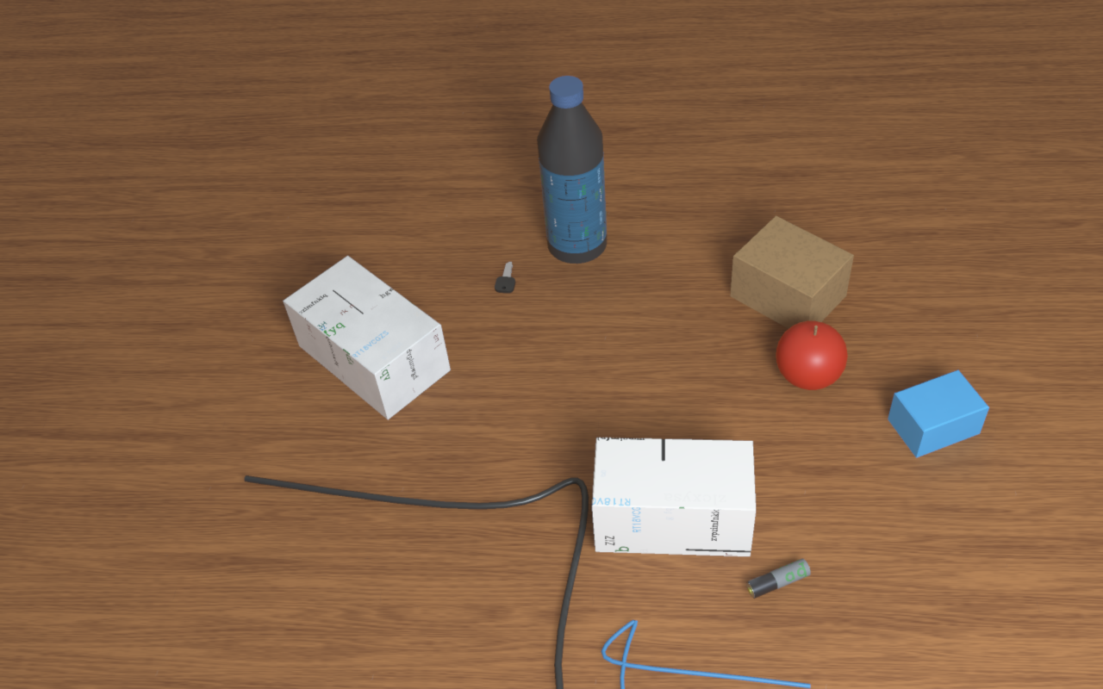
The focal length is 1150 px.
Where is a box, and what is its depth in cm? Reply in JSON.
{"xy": [368, 336], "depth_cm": 102.7}
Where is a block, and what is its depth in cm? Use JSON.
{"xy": [937, 413], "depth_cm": 96.3}
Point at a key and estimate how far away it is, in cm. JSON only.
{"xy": [506, 281], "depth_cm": 114.6}
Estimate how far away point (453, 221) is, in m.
1.21
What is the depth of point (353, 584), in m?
0.94
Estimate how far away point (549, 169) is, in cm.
107.6
